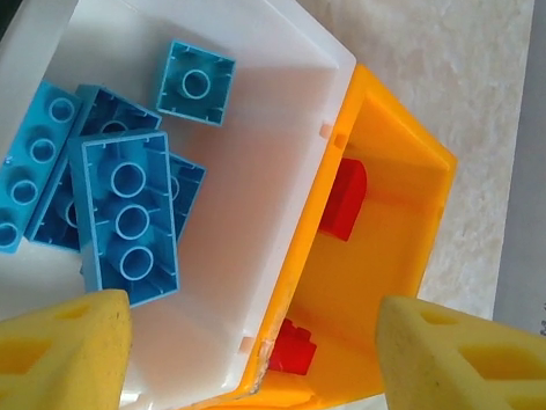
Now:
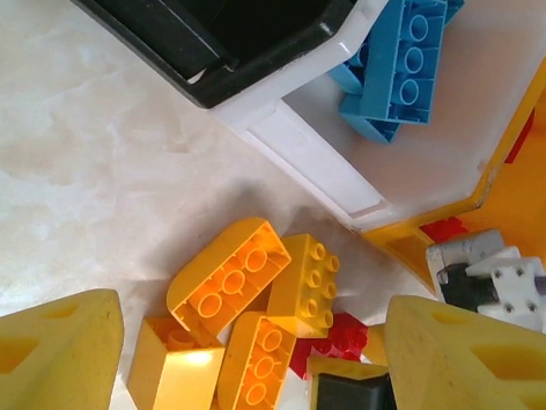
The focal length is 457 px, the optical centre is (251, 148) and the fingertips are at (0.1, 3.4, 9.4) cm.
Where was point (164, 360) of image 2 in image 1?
out of view
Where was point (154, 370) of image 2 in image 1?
out of view
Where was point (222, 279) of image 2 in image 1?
out of view
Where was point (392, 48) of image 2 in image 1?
[88, 217]
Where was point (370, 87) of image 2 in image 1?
[85, 263]
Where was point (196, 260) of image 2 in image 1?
out of view
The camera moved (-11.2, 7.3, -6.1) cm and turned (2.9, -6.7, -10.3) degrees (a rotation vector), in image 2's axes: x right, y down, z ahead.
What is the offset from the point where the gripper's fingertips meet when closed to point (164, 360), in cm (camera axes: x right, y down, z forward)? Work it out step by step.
Match in image 1: out of view, so can't triangulate
Depth: about 20.4 cm
Right of the camera = (x - centre x) * depth / focal length = (164 - 251) * 20.4 / 457 = -3.9 cm
Down from the camera = (y - centre y) * depth / focal length = (360 - 148) * 20.4 / 457 = 9.5 cm
From the fingertips = (right, down, depth) - fingertips = (-3.9, 9.5, 20.4) - (0.1, 3.4, 9.4) = (-4.0, 6.1, 11.0) cm
If I closed now, would that point be between the fingertips? no
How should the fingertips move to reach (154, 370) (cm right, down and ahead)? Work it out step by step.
Match in image 1: out of view, so can't triangulate
Depth: about 21.0 cm
Right of the camera = (x - centre x) * depth / focal length = (154 - 251) * 21.0 / 457 = -4.5 cm
Down from the camera = (y - centre y) * depth / focal length = (370 - 148) * 21.0 / 457 = 10.2 cm
From the fingertips = (right, down, depth) - fingertips = (-4.5, 10.2, 21.0) - (0.1, 3.4, 9.4) = (-4.6, 6.8, 11.6) cm
If I closed now, would that point be between the fingertips? no
